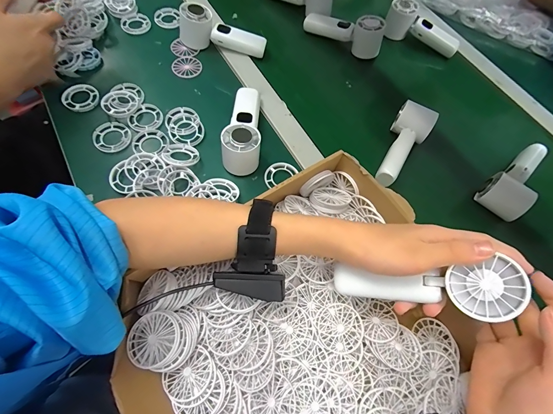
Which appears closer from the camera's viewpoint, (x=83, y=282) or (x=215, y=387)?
(x=83, y=282)

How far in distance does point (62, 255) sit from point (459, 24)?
2.845 ft

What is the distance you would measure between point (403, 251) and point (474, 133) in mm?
615

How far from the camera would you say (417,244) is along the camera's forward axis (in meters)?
0.25

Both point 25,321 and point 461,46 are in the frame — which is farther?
point 461,46

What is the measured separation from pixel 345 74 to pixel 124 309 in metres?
0.64

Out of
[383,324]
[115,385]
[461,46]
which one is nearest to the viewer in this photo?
[115,385]

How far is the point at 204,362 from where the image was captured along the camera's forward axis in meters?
0.30

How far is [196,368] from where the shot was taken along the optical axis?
0.30 meters

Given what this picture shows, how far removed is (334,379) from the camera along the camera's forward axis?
0.31 m

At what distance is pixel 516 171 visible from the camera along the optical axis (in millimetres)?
451

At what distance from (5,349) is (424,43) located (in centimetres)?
76.9

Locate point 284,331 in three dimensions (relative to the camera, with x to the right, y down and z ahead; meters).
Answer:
(0.008, 0.135, 0.323)

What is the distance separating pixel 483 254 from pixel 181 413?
0.30m

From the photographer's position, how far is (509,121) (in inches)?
25.49

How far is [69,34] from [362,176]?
546 millimetres

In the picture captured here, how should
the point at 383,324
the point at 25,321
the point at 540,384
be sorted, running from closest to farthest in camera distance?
the point at 25,321 → the point at 540,384 → the point at 383,324

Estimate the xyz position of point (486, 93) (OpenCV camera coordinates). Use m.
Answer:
(0.458, -0.248, 0.651)

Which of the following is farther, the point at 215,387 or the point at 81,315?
the point at 215,387

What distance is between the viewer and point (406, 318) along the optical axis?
1.211 ft

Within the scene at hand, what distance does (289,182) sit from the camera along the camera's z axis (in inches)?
13.91

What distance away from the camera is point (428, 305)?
26.9 centimetres

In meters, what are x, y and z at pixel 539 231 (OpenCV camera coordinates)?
(0.707, 0.067, 0.800)
